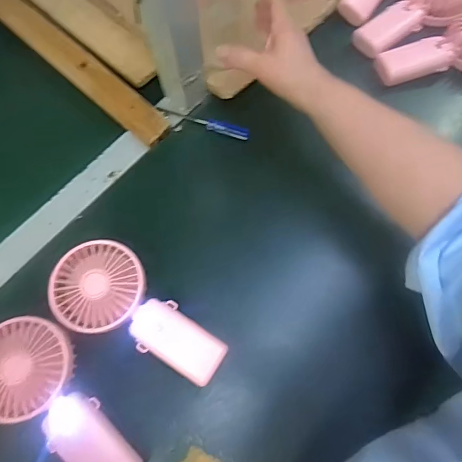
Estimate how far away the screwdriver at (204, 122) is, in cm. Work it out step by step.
Edges: (158, 110), (249, 136)
Actual size across the view: about 11.7 cm
Size in the image = sqrt((249 - 158)^2 + (136 - 110)^2) = 95 px
Focal length: about 410 px
Distance = focal length * actual size / size in the image = 410 * 11.7 / 95 = 50.5 cm
